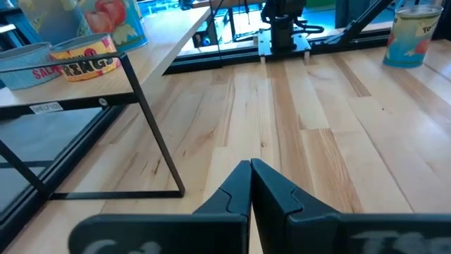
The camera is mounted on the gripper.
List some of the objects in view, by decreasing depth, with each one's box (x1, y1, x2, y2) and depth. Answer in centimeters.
blue salmon tin can: [383, 5, 443, 68]; 39.8 cm
blue fruit tin can: [18, 0, 92, 44]; 29.8 cm
blue fruit tin can: [80, 0, 148, 52]; 28.5 cm
blue salmon tin can: [0, 43, 61, 90]; 24.8 cm
yellow kipper tin can: [51, 33, 121, 82]; 23.6 cm

